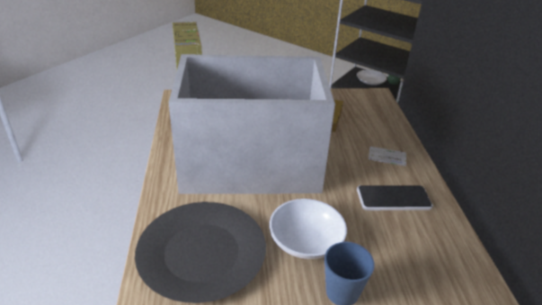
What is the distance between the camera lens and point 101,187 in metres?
2.162

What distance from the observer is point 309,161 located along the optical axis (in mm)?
897

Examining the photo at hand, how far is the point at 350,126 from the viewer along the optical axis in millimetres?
1162

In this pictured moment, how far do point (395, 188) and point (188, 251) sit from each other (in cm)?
45.2

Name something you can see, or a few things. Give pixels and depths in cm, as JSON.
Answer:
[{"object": "plate", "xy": [199, 252], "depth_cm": 80.8}, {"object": "card", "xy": [387, 156], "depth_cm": 106.5}, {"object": "cup", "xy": [349, 267], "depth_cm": 76.0}, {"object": "phone", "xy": [394, 198], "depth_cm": 93.6}]

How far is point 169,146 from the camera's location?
3.486ft

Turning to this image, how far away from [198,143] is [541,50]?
24.34 inches

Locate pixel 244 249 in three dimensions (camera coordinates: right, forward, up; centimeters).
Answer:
(-4.7, 81.2, -17.5)

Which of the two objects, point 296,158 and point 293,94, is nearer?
point 296,158

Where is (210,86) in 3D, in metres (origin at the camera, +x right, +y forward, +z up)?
(-0.134, 0.994, 0.146)

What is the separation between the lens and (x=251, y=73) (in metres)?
0.979

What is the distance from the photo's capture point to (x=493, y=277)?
0.795 meters

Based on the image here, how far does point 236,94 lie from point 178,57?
6.57 inches

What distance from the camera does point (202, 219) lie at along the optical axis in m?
0.868

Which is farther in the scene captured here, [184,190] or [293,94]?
[293,94]

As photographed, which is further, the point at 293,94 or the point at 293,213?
the point at 293,94

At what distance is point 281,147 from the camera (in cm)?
87.2

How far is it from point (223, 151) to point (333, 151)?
0.314m
